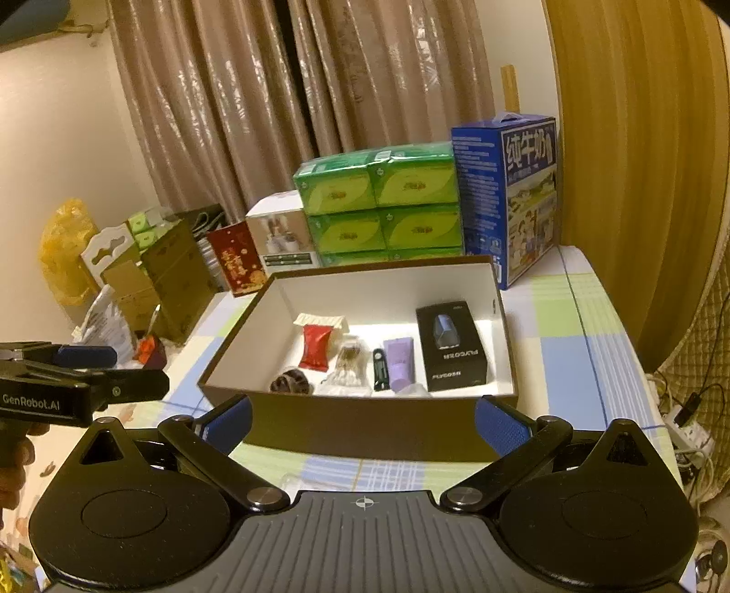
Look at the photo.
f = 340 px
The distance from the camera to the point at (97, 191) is 137.2 centimetres.
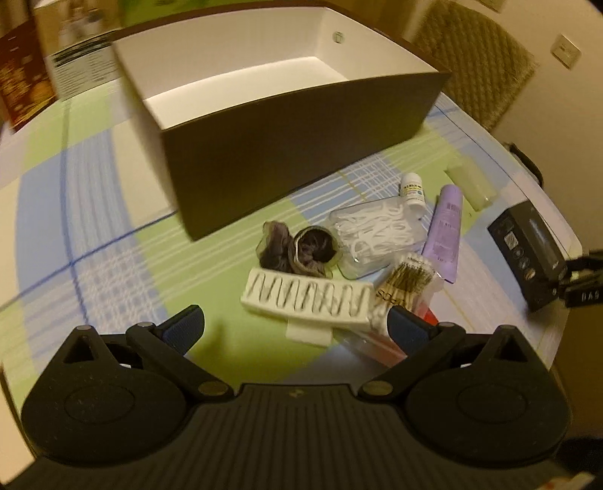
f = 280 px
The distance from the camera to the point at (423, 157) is 37.2 centimetres.
